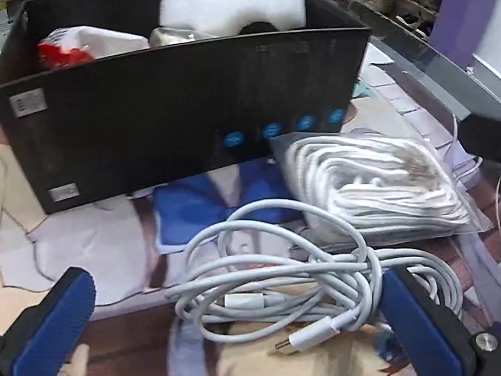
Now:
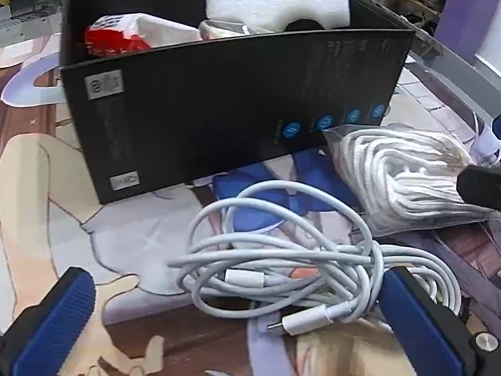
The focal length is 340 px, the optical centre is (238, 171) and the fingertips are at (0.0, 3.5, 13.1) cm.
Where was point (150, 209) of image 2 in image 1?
[90, 220]
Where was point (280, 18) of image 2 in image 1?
[230, 22]
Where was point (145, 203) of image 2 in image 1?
[85, 214]
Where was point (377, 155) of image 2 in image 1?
[322, 165]
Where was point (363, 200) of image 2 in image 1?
[307, 213]
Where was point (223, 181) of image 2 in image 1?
[162, 193]
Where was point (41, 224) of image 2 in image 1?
out of view
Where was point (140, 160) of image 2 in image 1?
[79, 173]
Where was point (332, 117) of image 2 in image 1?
[280, 124]
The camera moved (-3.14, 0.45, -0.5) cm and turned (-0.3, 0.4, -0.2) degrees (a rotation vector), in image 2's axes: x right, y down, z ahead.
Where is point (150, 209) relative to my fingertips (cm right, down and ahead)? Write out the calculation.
Match in image 1: (90, 220)
Lens distortion: too large to triangulate
Estimated depth ≈ 15.7 cm
Right of the camera = (x - centre x) × depth / focal length = (150 - 238) × 15.7 / 340 = -4.1 cm
Down from the camera = (y - centre y) × depth / focal length = (209 - 171) × 15.7 / 340 = 1.8 cm
From the fingertips = (right, down, depth) - fingertips = (-4.1, 1.8, 15.7) - (0.0, 3.5, 13.1) = (-4.1, -1.7, 2.6) cm
Would the fingertips close on that exact spot? no
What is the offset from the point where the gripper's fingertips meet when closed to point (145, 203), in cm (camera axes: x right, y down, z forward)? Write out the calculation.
Match in image 1: (85, 214)
Lens distortion: too large to triangulate
Estimated depth ≈ 15.9 cm
Right of the camera ≈ -4.5 cm
Down from the camera ≈ 1.5 cm
From the fingertips = (right, down, depth) - fingertips = (-4.5, 1.5, 15.9) - (0.0, 3.5, 13.1) = (-4.5, -2.0, 2.8) cm
Would the fingertips close on that exact spot? no
